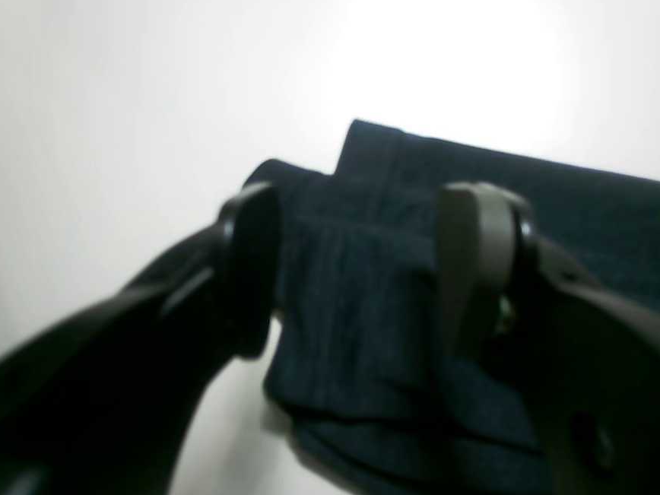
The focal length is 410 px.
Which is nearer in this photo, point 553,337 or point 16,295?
point 553,337

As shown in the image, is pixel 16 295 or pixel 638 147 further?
pixel 16 295

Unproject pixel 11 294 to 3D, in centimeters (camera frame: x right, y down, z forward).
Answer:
(-14.3, 2.1, 19.9)

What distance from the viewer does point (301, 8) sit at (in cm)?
19.6

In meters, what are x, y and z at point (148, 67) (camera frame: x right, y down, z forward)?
(-0.087, -0.087, 0.206)

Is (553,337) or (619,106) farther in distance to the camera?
(619,106)

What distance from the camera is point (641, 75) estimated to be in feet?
0.525

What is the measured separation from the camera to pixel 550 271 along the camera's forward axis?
0.078 metres

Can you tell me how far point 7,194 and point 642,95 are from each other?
28.9 cm

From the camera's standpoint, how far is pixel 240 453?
6.58 inches

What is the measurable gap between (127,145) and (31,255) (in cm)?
6.6

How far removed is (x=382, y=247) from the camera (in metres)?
0.143

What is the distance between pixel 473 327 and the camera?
0.085 metres

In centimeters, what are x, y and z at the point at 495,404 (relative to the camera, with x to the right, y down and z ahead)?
(5.6, 5.3, 13.6)

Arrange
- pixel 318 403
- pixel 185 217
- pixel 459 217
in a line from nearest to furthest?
pixel 459 217
pixel 318 403
pixel 185 217

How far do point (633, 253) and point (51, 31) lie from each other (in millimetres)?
291

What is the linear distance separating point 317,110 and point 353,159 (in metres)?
0.037

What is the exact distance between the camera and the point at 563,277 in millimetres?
77

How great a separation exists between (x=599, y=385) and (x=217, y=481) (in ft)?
0.500

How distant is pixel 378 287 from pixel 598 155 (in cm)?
10.6

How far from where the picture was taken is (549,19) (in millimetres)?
172

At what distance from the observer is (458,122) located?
172 millimetres

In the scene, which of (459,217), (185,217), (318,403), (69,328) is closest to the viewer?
(69,328)
